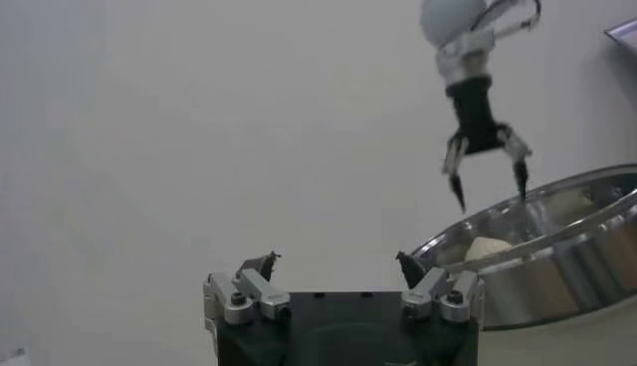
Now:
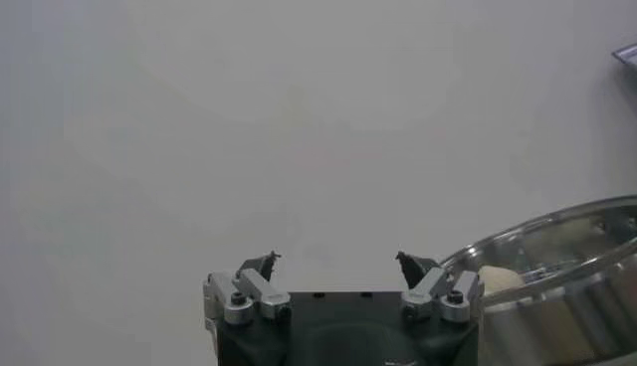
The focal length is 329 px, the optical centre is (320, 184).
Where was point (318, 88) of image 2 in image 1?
[314, 68]
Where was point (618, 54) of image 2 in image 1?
[610, 32]
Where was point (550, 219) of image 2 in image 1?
[543, 190]
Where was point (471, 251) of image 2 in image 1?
[466, 223]
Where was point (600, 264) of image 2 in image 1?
[585, 225]
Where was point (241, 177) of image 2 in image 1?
[239, 158]
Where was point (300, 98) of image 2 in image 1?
[296, 79]
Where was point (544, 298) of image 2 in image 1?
[534, 258]
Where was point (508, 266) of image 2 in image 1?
[500, 236]
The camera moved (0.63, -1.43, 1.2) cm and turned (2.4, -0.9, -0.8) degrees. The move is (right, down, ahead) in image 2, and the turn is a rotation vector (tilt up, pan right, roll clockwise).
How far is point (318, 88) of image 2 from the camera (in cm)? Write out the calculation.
Same point in image 1: (314, 68)
Lens distortion: small
Corrected for the turn = (314, 68) rotated by (-2.4, 0.9, 0.8) degrees = (321, 83)
Shift in y = 83 - 88 = -5 px, too small to triangulate
Estimated depth ≈ 78.2 cm
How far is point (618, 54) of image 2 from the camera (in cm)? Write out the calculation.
Same point in image 1: (610, 32)
Lens distortion: small
Corrected for the turn = (610, 32) rotated by (-2.4, 0.9, 0.8) degrees = (616, 50)
Shift in y = 50 - 54 = -4 px, too small to triangulate
Estimated depth ≈ 90.8 cm
